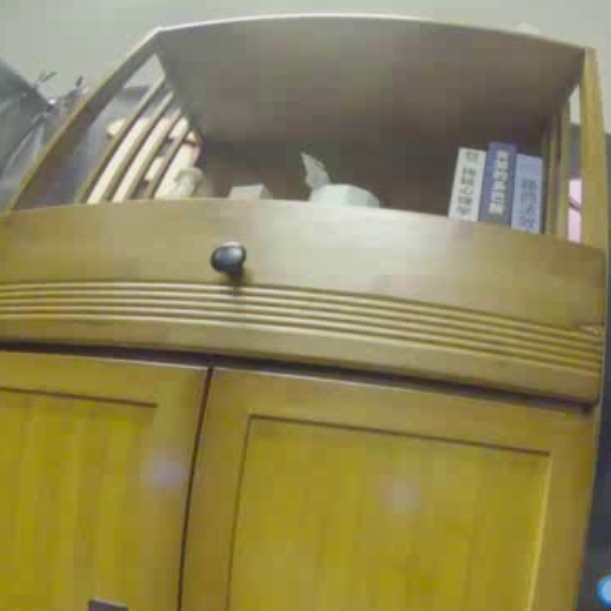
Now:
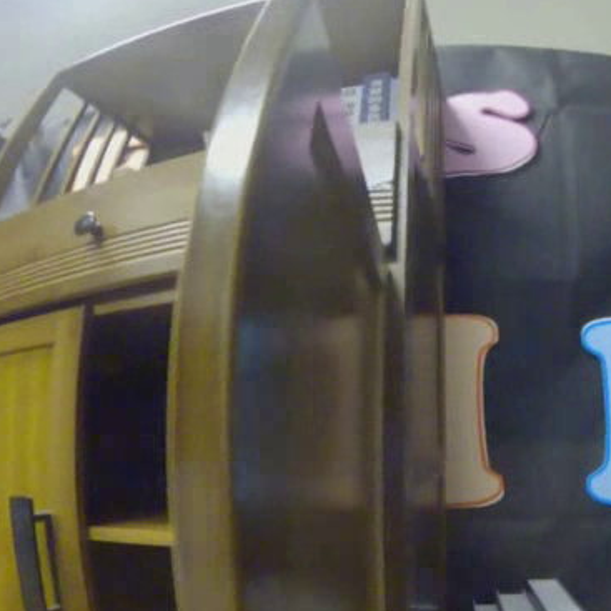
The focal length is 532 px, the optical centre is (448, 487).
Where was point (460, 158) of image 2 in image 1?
hidden
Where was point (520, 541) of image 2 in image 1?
out of view
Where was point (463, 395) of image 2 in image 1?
hidden
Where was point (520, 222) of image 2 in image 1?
hidden
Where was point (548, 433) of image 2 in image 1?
hidden
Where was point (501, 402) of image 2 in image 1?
hidden
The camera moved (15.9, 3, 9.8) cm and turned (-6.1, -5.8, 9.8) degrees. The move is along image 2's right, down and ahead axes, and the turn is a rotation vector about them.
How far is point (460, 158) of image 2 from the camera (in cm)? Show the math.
In image 1: hidden, so can't triangulate
Depth: about 80.1 cm
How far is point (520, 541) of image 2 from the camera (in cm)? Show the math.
In image 1: out of view, so can't triangulate
Depth: about 86.1 cm
